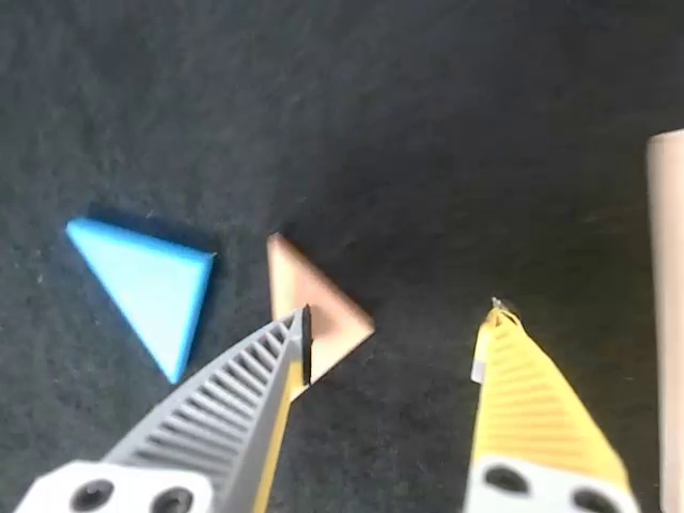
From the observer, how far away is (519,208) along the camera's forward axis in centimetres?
12.1

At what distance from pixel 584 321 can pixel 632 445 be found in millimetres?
46

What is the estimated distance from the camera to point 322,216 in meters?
0.12

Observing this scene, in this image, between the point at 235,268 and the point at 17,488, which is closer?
the point at 235,268

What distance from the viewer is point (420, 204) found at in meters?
0.12

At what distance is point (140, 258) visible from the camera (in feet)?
0.40

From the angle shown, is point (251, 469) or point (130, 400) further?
point (130, 400)

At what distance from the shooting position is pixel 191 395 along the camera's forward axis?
0.304 feet

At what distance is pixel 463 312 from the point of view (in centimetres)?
13.0

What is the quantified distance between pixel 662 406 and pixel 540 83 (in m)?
0.10

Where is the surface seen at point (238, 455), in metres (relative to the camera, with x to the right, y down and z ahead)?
(-0.015, 0.033, 0.080)

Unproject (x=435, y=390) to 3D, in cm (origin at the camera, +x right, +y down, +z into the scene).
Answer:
(3.0, 4.0, 13.8)

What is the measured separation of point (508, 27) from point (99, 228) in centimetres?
10.7

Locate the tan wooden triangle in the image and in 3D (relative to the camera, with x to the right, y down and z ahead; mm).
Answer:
(320,304), at (-3, 14, 126)

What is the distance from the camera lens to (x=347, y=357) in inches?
5.31

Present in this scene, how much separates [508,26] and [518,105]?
1.7 centimetres

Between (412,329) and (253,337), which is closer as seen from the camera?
(253,337)

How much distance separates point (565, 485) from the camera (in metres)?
0.07
